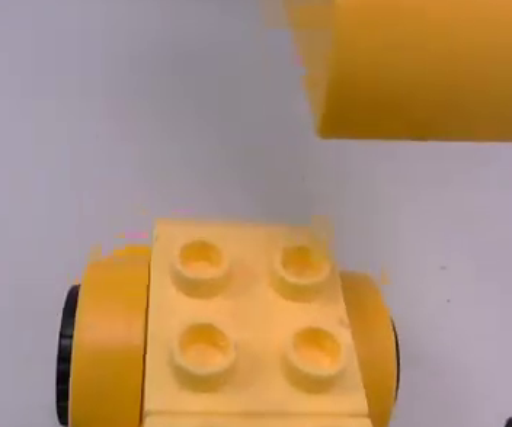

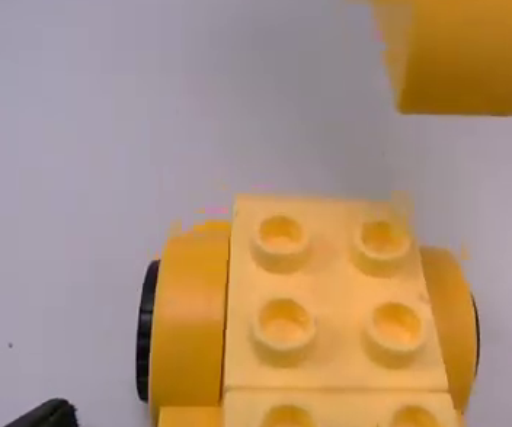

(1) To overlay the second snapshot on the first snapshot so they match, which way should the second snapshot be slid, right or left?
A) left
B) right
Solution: A) left
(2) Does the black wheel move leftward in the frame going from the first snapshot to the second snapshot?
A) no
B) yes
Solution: A) no
